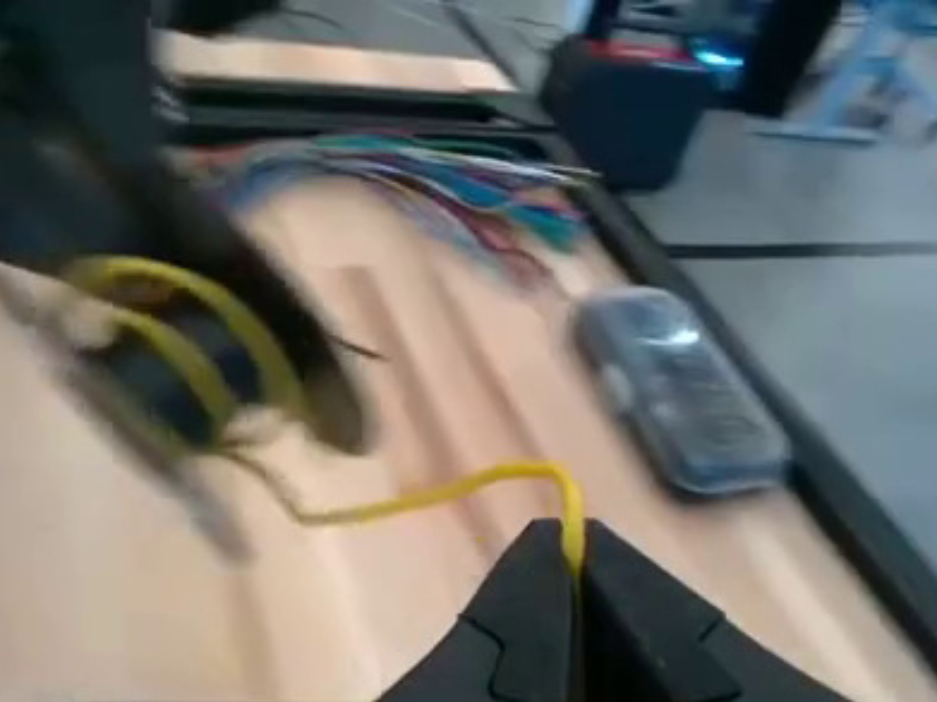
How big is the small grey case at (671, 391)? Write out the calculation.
Real size ≈ 15.2 cm
Endpoints: (598, 293), (747, 493)
Size in the image = √((747 - 598)² + (493 - 293)²) = 249 px
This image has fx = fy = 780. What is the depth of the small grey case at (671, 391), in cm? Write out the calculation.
Distance from the camera = focal length · real size / size in the image = 780 · 15.2 / 249 = 47.6 cm
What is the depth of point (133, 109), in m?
0.162
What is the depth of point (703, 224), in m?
2.393
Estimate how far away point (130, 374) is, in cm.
15.2
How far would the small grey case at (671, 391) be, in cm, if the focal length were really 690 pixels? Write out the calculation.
Distance from the camera = focal length · real size / size in the image = 690 · 15.2 / 249 = 42.1 cm
